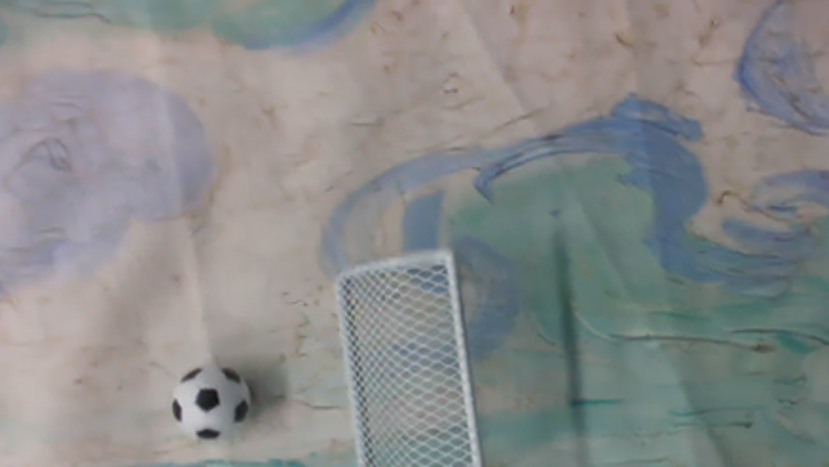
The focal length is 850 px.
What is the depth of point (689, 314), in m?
0.416
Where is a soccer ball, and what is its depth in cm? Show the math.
Position in the image: (211, 397)
Edges: (181, 426), (238, 376)
Span in the image = √((238 - 181)² + (426 - 376)²) = 76 px
Real span ≈ 3.3 cm
Depth = focal length · real span / span in the image = 850 · 3.3 / 76 = 36.9 cm
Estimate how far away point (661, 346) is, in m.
0.417
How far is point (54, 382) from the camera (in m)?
0.420
